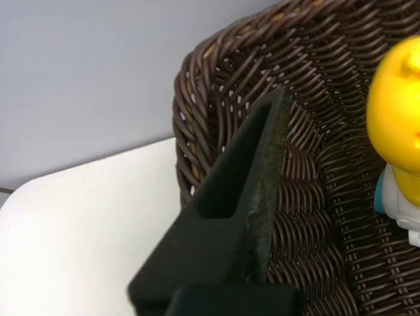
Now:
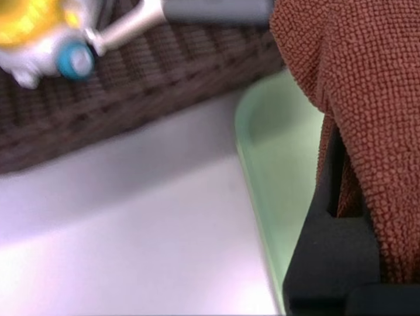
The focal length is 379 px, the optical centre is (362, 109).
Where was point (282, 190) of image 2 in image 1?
out of view
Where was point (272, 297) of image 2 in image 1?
out of view
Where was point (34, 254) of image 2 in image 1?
out of view
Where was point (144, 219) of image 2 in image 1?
out of view
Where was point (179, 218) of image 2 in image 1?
out of view
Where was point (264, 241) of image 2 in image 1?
out of view
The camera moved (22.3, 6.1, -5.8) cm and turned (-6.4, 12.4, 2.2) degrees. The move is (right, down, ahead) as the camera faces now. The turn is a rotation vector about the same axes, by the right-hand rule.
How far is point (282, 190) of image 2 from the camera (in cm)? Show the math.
Match in image 1: out of view, so can't triangulate
Estimated depth ≈ 27.4 cm
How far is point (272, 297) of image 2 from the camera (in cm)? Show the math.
Match in image 1: out of view, so can't triangulate
Estimated depth ≈ 25.6 cm
